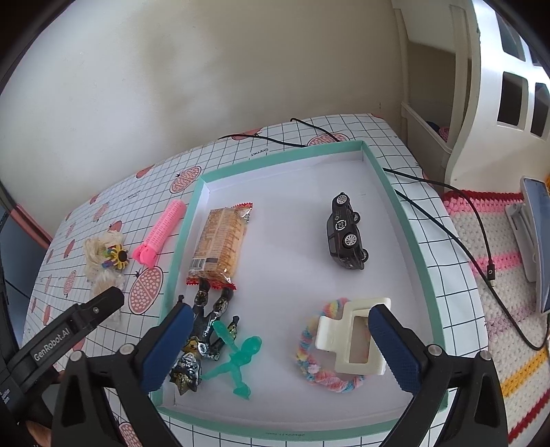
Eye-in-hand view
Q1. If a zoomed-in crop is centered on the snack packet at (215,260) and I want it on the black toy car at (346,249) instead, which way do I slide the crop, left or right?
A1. right

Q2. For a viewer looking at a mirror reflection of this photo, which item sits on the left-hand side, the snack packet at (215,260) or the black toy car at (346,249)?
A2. the black toy car

